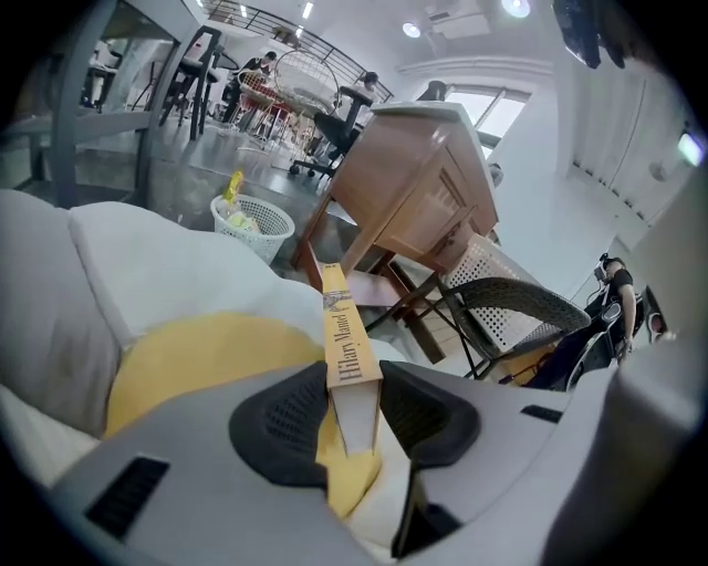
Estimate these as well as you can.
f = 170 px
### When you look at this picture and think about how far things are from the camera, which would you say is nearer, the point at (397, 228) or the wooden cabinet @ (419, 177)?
the wooden cabinet @ (419, 177)

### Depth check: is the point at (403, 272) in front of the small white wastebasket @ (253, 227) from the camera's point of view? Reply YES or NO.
NO

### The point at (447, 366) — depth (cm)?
85.3 cm

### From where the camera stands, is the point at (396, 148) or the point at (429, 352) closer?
the point at (396, 148)

